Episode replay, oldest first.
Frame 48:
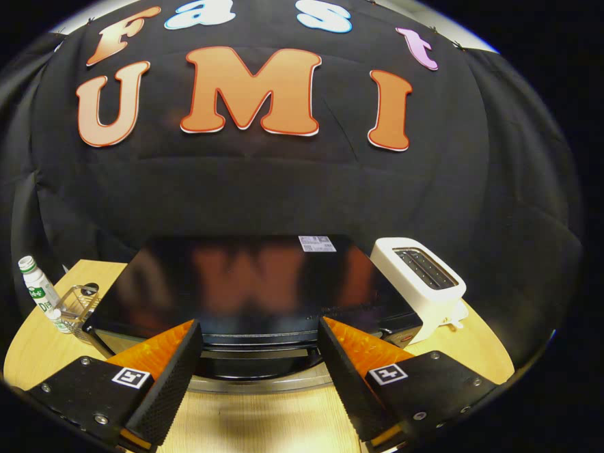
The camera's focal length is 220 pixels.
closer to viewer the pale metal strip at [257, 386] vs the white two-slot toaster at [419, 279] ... the pale metal strip
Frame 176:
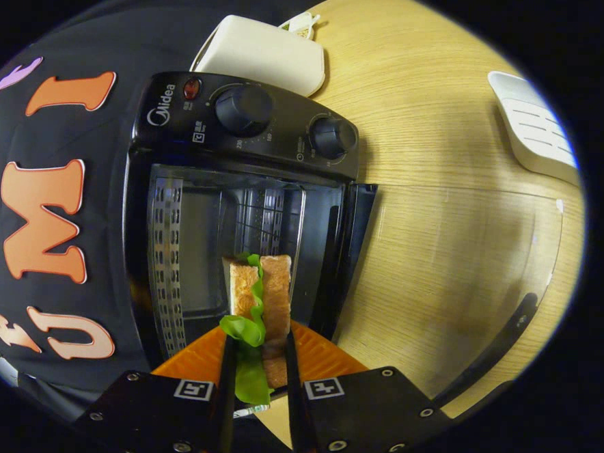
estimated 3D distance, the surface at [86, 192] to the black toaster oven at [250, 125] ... 542 millimeters
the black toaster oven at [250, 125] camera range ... 101 millimeters
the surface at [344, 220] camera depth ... 183 millimeters
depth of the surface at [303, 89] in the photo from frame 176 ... 221 millimeters
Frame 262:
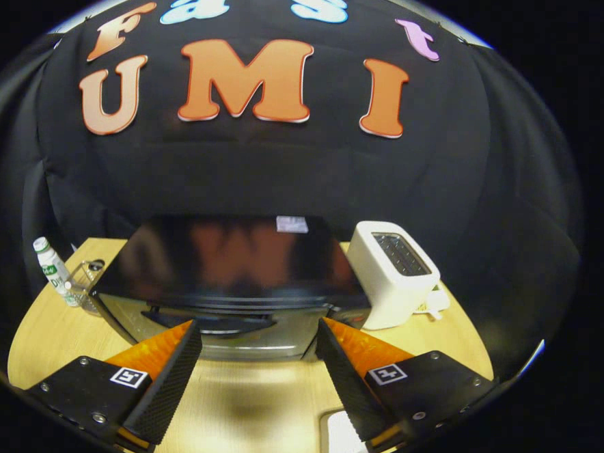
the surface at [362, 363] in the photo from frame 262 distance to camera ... 85 millimeters
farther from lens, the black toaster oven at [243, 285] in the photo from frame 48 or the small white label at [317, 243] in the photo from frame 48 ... the small white label
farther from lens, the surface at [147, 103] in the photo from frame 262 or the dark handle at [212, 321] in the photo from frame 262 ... the surface at [147, 103] in the photo from frame 262
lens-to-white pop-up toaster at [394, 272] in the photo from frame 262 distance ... 322 millimeters
